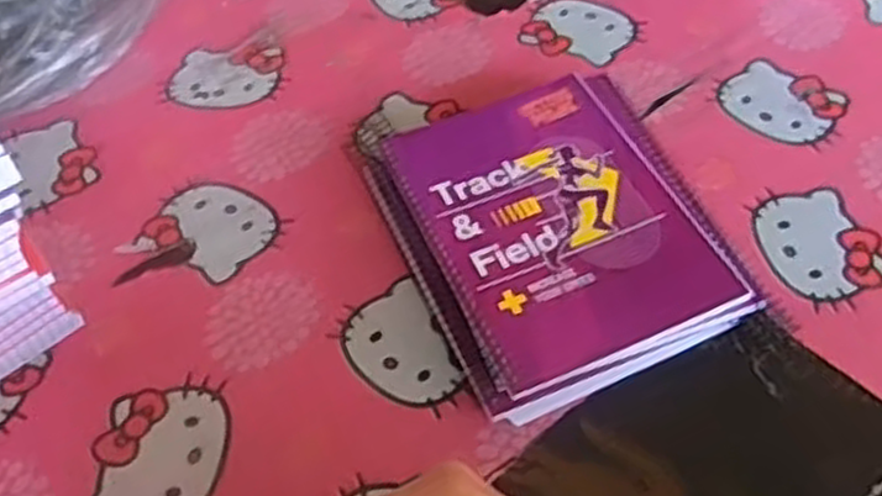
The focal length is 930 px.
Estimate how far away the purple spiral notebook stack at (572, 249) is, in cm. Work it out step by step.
Opposite edges: (509, 97), (632, 374)
True span ≈ 18.2 cm
Span in pixels = √((632 - 509)² + (374 - 97)²) = 303 px
Depth = focal length × true span / span in pixels = 930 × 18.2 / 303 = 55.9 cm
